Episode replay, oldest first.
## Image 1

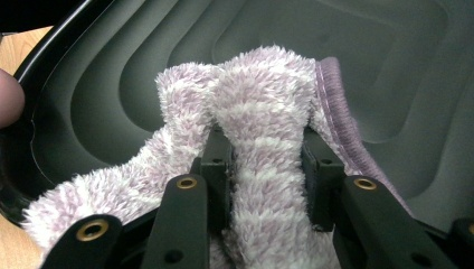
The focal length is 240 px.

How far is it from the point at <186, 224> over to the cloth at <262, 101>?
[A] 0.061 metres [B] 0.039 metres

[A]

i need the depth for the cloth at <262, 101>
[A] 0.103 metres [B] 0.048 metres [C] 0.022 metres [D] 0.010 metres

[A]

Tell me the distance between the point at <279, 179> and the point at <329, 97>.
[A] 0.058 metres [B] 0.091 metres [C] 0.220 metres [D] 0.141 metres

[A]

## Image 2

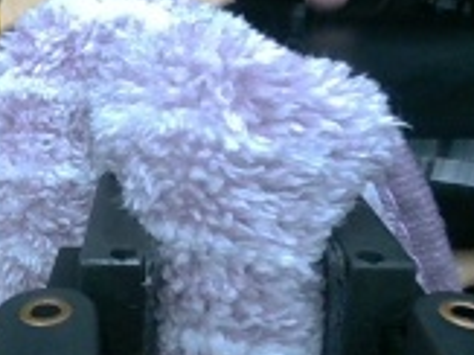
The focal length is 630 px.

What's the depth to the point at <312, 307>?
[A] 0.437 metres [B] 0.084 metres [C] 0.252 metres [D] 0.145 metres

[B]

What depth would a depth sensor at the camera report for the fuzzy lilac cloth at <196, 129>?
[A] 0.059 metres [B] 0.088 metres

[B]

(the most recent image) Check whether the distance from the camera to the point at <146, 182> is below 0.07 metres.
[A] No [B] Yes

[A]

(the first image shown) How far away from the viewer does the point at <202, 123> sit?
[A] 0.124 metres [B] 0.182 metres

[A]

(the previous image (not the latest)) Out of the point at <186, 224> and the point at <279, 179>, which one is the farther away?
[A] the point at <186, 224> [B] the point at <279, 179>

[B]

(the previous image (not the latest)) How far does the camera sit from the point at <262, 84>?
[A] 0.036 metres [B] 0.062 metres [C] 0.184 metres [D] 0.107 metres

[D]

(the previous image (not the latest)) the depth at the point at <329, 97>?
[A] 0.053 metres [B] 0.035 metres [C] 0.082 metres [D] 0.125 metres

[D]

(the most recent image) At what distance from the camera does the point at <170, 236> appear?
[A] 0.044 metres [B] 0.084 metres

[B]

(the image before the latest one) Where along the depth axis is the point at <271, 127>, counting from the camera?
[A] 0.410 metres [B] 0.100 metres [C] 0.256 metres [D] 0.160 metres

[B]

